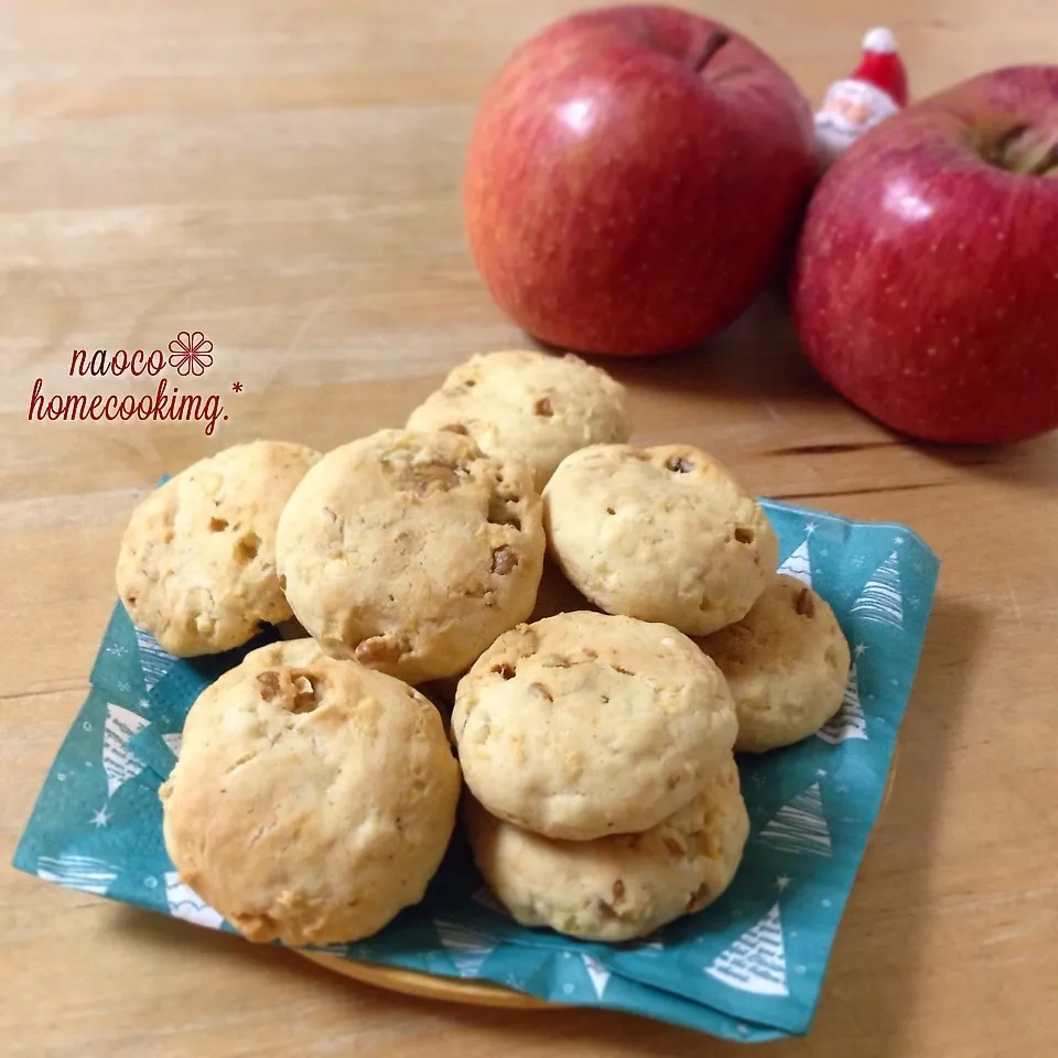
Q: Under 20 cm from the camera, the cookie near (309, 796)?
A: Nope
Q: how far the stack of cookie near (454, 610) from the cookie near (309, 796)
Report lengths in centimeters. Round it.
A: 4 cm
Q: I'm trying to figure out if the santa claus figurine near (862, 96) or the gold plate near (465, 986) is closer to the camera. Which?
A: The gold plate
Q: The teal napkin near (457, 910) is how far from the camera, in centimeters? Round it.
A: 32 cm
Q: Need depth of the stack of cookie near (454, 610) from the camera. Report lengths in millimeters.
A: 321 mm
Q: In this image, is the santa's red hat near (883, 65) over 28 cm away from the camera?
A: Yep
